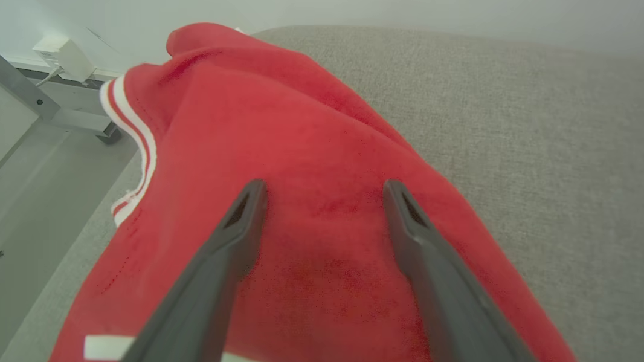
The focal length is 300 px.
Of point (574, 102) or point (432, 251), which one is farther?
point (574, 102)

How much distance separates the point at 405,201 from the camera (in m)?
0.100

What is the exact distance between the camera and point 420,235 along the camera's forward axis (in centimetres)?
8.6

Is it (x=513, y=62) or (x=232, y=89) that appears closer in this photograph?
(x=232, y=89)

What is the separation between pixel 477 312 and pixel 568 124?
0.442 ft

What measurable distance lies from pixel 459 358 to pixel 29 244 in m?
0.766

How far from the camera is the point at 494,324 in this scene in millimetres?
64

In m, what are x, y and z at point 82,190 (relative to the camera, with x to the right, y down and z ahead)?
(-0.502, 0.020, 0.584)

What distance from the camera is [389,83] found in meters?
0.181

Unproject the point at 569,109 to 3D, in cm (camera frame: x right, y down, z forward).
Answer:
(13.2, -3.8, 15.5)

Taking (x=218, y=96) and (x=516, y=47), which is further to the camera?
(x=516, y=47)

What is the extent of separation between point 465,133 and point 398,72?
0.204 ft

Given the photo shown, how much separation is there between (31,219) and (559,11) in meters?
0.928

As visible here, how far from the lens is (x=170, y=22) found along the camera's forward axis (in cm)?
43.9

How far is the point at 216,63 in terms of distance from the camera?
0.563 feet

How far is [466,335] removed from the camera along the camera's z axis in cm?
6.4

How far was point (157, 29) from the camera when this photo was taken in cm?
45.8

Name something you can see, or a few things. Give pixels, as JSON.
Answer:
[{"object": "garment", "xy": [302, 130]}, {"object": "white adapter", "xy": [64, 55]}]
